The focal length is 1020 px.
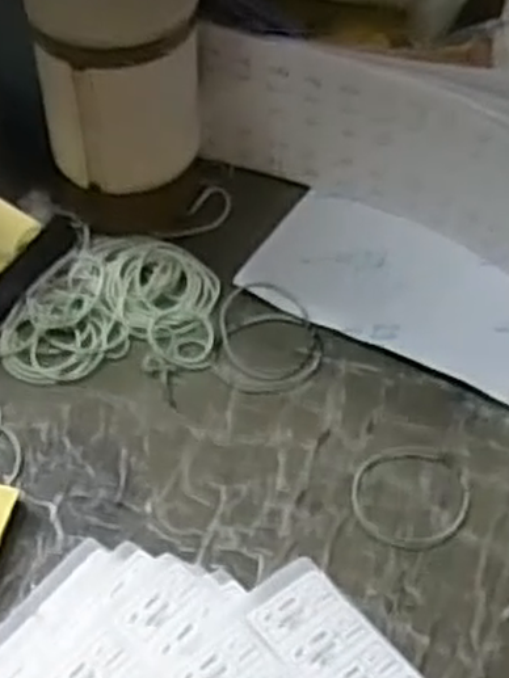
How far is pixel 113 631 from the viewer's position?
1.376ft

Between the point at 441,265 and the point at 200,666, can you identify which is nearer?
the point at 200,666

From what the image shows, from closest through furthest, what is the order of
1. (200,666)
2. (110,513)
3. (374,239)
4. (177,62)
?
(200,666) → (110,513) → (177,62) → (374,239)

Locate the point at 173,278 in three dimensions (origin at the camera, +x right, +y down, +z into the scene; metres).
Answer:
(-0.043, -0.031, 0.549)

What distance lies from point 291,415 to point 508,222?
0.491 feet

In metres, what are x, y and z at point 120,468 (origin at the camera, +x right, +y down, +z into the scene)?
(-0.064, 0.061, 0.480)

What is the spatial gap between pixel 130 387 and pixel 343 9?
10.52 inches

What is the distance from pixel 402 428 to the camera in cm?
49.7

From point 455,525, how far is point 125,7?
10.93 inches

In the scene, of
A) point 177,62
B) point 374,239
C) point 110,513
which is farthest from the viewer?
point 374,239

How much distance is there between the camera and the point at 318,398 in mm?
508

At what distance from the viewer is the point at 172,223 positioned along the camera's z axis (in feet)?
1.910

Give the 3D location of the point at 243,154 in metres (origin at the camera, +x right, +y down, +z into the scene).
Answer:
(-0.007, -0.106, 0.611)

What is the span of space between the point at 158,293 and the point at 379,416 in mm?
134

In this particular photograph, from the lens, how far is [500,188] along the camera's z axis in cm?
51.6

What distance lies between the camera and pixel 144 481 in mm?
475

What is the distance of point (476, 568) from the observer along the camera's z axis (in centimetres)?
44.7

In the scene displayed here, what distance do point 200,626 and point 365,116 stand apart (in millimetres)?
279

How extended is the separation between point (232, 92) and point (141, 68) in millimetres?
76

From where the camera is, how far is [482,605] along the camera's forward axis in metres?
0.435

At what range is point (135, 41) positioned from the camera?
493 millimetres

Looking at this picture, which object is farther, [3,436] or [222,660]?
[3,436]

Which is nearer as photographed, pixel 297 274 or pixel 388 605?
pixel 388 605
